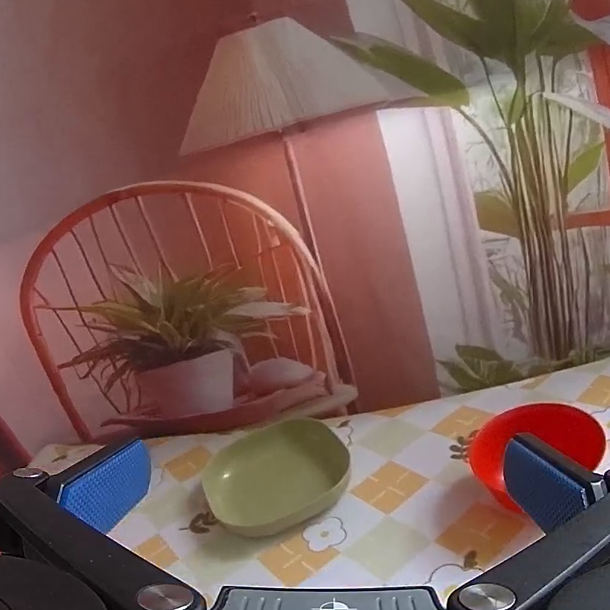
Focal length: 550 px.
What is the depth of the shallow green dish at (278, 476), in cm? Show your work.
True size ≈ 15.1 cm
Opposite edges: (209, 509), (344, 445)
Size in pixels = √((344 − 209)² + (509 − 445)²) = 149 px
Depth = focal length × true size ÷ size in pixels = 550 × 15.1 ÷ 149 = 55.7 cm
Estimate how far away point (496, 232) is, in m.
0.662
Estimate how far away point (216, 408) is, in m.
0.751
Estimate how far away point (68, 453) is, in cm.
72.2
